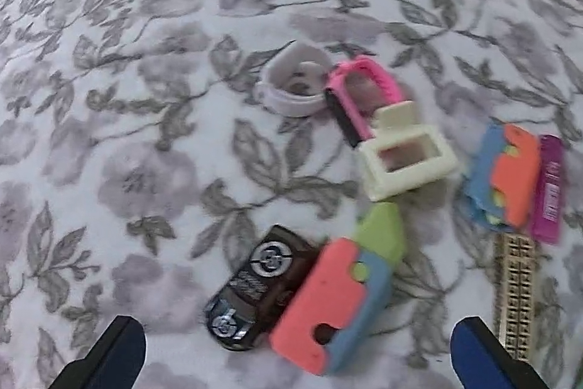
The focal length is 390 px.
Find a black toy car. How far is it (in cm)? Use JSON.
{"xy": [258, 286], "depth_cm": 18.9}
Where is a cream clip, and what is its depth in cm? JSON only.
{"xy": [406, 158], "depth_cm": 21.3}
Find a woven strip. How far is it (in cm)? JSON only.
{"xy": [516, 290], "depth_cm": 19.0}
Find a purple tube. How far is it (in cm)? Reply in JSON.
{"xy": [549, 188], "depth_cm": 21.4}
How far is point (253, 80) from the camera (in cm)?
27.1
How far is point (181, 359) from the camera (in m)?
0.202
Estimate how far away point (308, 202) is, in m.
0.233
